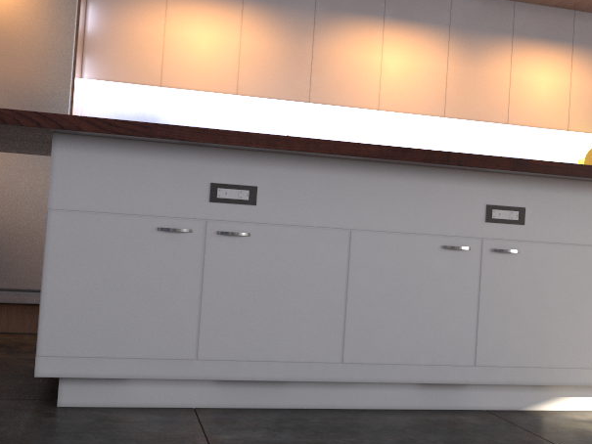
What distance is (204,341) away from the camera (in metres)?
3.03

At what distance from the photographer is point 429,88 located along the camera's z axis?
600 centimetres

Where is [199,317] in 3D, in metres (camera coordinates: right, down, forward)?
(-0.33, 0.33, 3.03)

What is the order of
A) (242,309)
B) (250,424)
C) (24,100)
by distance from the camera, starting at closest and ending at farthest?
(250,424), (242,309), (24,100)

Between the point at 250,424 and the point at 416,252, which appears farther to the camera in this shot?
the point at 416,252

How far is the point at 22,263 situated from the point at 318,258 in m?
2.38

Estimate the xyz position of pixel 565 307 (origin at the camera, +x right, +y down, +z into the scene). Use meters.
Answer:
(1.05, 0.33, 3.30)

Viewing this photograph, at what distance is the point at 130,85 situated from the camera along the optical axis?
5676mm

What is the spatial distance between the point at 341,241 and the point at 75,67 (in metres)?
2.53

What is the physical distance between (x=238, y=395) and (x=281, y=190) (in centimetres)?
74

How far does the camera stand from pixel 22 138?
10.5 feet

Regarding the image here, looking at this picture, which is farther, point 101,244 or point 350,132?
point 350,132

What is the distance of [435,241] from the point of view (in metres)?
3.20

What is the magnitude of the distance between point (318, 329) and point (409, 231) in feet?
1.61

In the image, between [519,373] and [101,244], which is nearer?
[101,244]

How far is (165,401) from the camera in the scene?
3.06 metres

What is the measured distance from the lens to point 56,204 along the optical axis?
9.64 feet

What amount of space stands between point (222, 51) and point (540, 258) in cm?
309

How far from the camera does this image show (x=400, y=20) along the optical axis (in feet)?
19.5

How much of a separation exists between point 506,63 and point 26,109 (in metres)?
3.25

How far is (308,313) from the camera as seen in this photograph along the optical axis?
3100 millimetres

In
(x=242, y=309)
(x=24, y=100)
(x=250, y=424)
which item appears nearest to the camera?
(x=250, y=424)

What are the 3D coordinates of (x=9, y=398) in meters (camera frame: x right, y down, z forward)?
(-0.98, 0.61, 3.10)
